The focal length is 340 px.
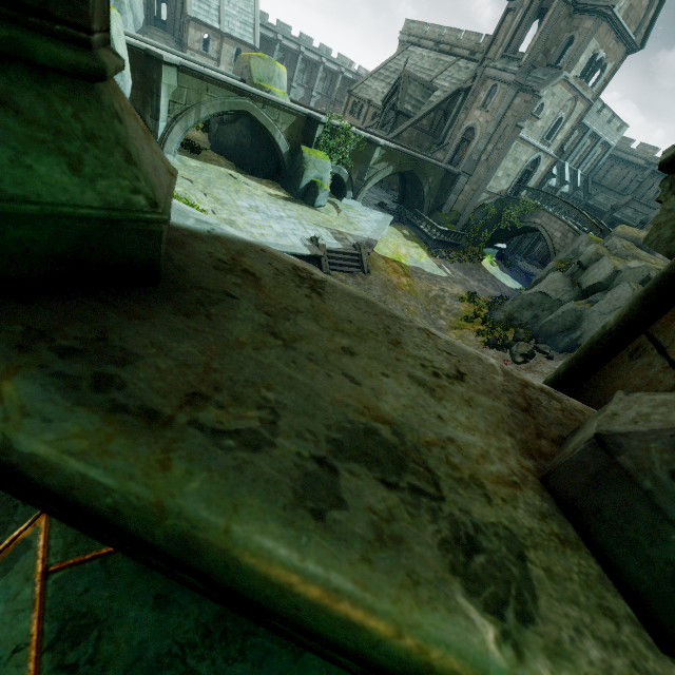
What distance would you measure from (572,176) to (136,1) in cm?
5310

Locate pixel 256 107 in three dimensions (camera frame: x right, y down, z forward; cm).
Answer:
(-490, -1400, 2050)

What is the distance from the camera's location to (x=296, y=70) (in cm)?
5128

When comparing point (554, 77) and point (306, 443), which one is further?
point (554, 77)

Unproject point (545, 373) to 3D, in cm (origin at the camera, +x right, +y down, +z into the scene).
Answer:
(980, 171, 1588)

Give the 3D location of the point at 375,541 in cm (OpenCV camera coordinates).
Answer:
(5, 26, 43)

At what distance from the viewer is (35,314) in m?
0.49

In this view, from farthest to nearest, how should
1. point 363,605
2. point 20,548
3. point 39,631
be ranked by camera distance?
1. point 20,548
2. point 39,631
3. point 363,605

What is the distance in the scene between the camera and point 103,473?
1.25 ft

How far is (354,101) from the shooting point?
42.2 m

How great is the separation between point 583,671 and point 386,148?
30208 millimetres

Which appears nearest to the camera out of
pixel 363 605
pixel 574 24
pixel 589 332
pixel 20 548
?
pixel 363 605

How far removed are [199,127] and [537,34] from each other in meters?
27.5

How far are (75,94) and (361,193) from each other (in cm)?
2987

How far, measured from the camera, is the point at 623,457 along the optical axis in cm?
51

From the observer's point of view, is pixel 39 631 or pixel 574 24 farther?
pixel 574 24

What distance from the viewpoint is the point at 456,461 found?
58 cm

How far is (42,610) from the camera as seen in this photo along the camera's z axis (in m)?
0.69

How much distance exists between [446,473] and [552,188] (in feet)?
153

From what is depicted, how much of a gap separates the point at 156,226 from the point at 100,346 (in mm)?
217

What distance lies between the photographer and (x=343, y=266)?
19.5 metres

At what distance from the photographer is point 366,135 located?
24.8 meters

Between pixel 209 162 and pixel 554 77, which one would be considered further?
pixel 554 77
